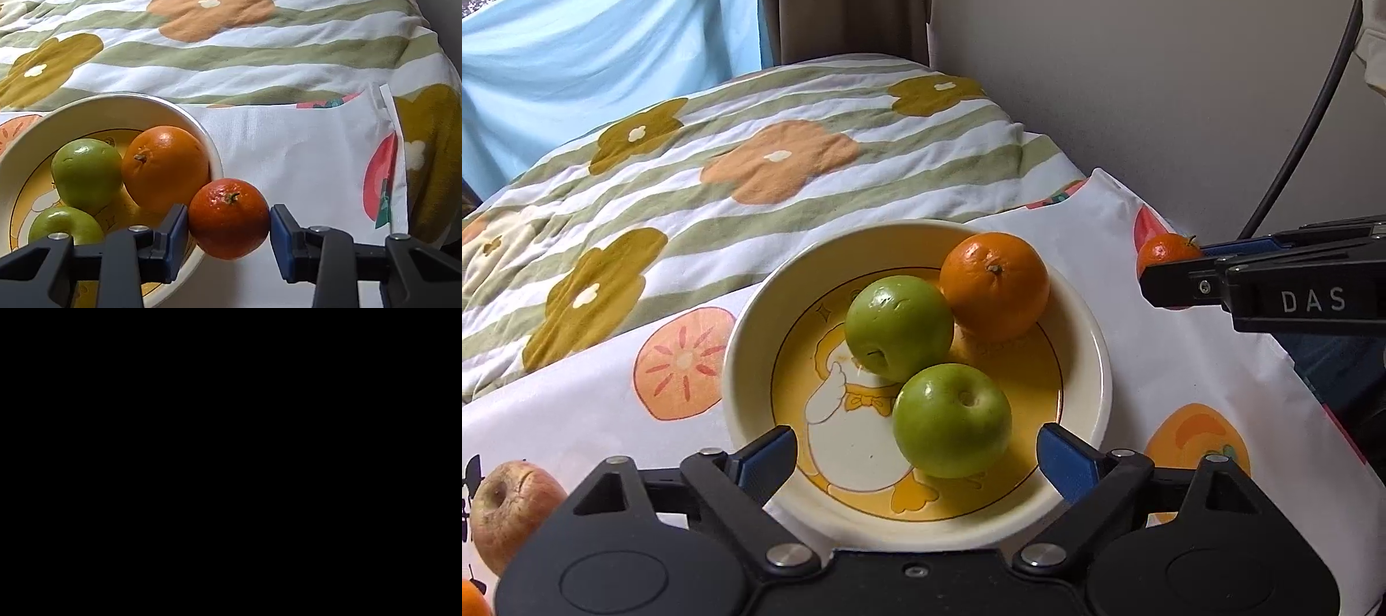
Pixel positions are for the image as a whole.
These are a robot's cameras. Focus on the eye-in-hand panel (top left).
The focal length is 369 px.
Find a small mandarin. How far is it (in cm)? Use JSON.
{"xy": [229, 220], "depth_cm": 13.2}
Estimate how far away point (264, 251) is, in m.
0.24
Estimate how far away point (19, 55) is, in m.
0.80
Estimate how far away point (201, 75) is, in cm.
64.9
